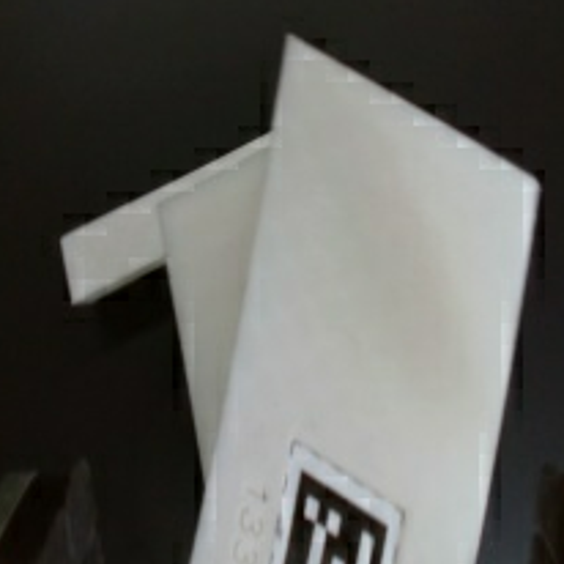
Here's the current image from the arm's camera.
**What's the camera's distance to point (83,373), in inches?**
10.0

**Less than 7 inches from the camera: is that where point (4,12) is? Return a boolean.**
False

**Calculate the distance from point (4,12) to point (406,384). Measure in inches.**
10.4

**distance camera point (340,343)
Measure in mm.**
97

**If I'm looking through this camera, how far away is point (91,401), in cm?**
25.4

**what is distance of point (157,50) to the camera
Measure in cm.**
26.0

